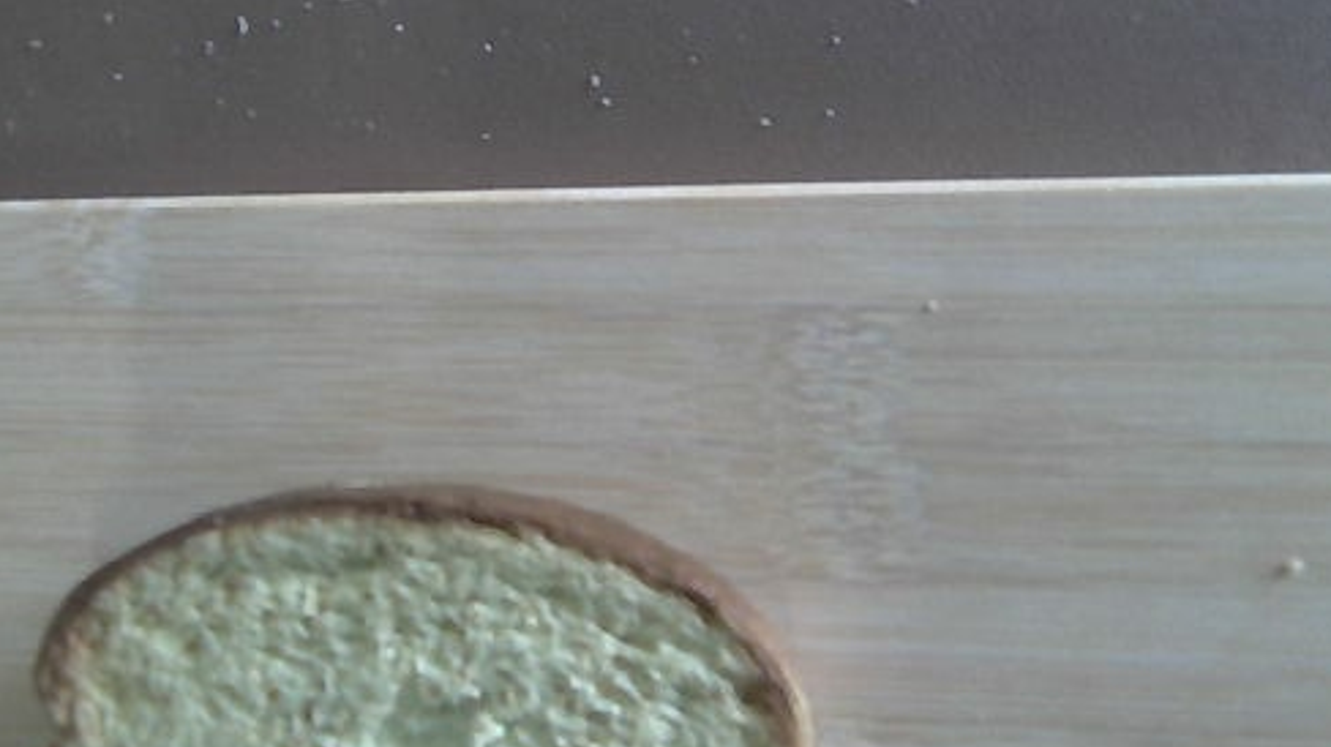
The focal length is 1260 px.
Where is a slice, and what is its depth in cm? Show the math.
Pixel: (385, 699)
Endpoints: (45, 699), (800, 699)
Apparent size = 800 - 45 = 755 px
True size ≈ 10.1 cm
Distance from the camera = focal length × true size / apparent size = 1260 × 10.1 / 755 = 16.9 cm
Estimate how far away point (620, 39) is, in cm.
20.2
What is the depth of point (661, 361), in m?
0.181
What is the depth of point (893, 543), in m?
0.175
